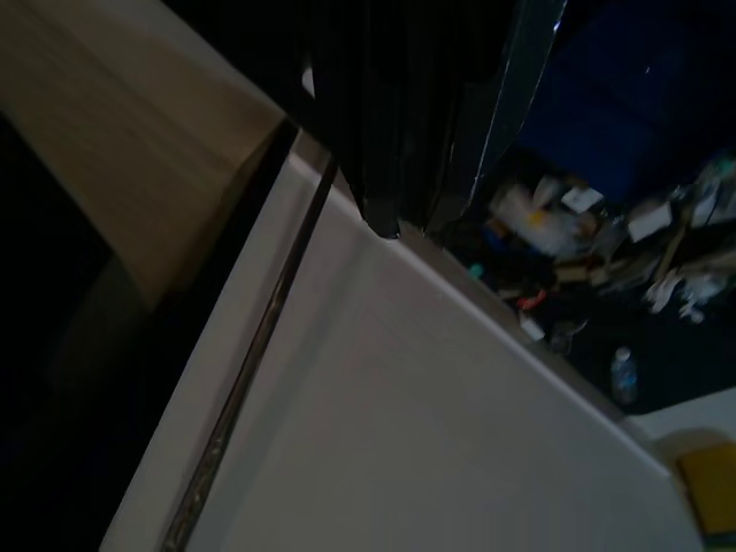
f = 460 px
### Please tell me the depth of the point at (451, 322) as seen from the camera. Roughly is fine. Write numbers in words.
Ninety-one centimetres.

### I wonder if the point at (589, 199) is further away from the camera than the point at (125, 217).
No.

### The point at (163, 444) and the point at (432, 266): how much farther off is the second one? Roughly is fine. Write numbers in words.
Fifty-three centimetres.

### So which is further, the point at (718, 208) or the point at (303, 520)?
The point at (718, 208).

